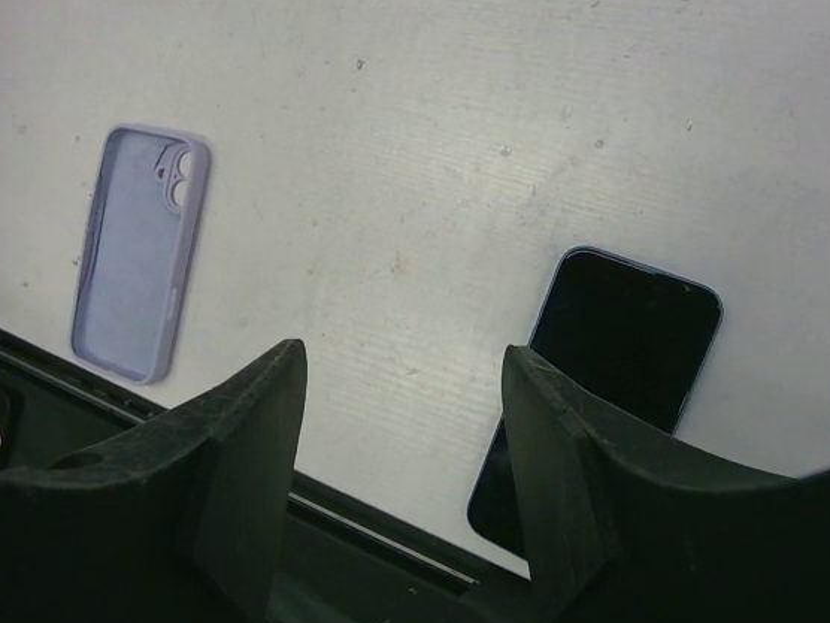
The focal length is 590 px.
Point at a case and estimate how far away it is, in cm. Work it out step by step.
Pixel: (154, 171)
Opposite edges: (113, 373), (161, 131)
Span in pixels = √((161 - 113)² + (373 - 131)²) = 247 px
True span ≈ 15.2 cm
Distance from the camera = focal length · true span / span in pixels = 590 · 15.2 / 247 = 36.3 cm
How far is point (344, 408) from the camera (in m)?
0.31
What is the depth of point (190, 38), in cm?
34.9
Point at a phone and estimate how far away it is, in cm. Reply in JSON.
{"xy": [624, 327], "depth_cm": 25.3}
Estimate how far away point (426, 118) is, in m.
0.30
